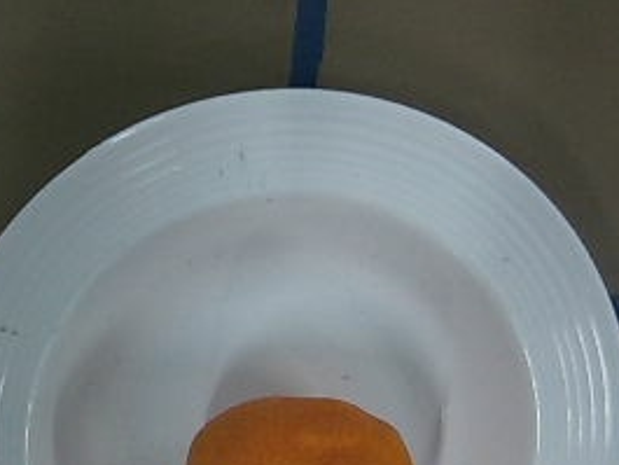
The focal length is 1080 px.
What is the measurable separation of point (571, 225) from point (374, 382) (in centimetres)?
8.6

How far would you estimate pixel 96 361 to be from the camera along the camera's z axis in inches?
13.16

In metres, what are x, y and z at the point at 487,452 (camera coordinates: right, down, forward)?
(0.059, 0.074, 0.365)

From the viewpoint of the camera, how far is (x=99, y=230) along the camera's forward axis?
320 millimetres

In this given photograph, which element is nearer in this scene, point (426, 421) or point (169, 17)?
point (169, 17)

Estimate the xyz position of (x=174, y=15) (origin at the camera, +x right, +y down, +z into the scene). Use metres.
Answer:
(-0.043, -0.068, 0.347)

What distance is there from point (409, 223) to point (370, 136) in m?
0.031

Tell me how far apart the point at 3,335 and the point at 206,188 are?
0.075m

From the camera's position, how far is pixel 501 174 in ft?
1.118

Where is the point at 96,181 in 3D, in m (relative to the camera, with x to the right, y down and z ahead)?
(-0.062, -0.015, 0.316)

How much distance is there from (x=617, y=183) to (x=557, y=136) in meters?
0.027

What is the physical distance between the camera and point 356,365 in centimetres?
36.4

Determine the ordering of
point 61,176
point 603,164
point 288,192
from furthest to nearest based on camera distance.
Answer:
point 603,164, point 288,192, point 61,176

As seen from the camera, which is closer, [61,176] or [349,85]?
[61,176]

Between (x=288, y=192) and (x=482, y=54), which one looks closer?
(x=288, y=192)

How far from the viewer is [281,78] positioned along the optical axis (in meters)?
0.356

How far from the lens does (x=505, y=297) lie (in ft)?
1.148

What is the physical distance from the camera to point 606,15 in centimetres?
37.6

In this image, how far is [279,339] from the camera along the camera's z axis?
1.171 feet

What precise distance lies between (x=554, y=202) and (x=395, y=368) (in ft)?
0.255

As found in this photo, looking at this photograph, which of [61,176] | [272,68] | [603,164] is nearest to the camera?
[61,176]

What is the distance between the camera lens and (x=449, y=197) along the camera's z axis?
0.341 metres
